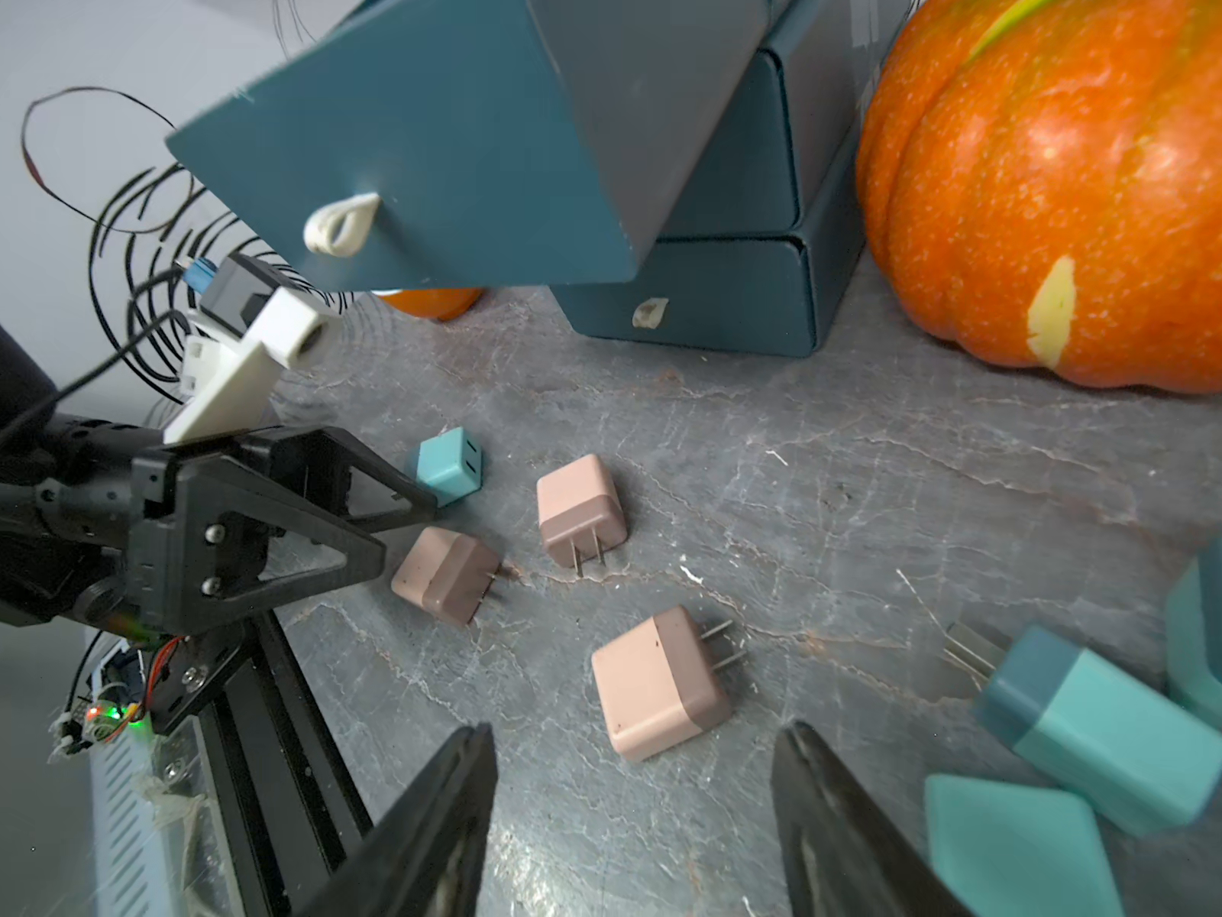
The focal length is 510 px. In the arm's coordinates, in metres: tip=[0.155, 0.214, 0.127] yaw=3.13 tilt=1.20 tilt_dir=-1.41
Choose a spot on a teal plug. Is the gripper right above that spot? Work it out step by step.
Teal plug: at (1077, 717)
Where the gripper would land: (770, 831)
Error right in the picture ≈ 0.092 m
Error up in the picture ≈ 0.017 m
Picture right, in the arm's axes = (cos(yaw), sin(yaw)) = (cos(3.13), sin(3.13)) = (-1.000, 0.012)
Picture up, in the arm's axes = (-sin(yaw), cos(yaw)) = (-0.012, -1.000)
Move = error right × picture right + error up × picture up = 0.092 × (-1.000, 0.012) + 0.017 × (-0.012, -1.000) = (-0.092, -0.016) m
New position = tip + move = (0.155, 0.214) + (-0.092, -0.016) = (0.063, 0.198) m
Length of the move = √((-0.092)² + (-0.016)²) = 0.093 m
Lined up (within 0.02 m)? 0.093 ≥ 0.02, so no
